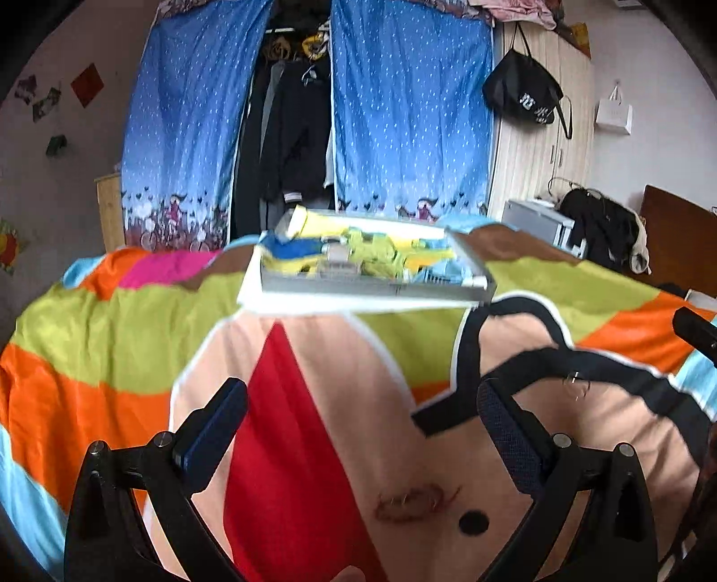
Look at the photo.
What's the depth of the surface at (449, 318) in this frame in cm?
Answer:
36.5 centimetres
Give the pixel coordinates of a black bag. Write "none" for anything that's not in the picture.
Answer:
(522, 96)
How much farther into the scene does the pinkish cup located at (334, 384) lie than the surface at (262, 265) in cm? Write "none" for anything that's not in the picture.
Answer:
none
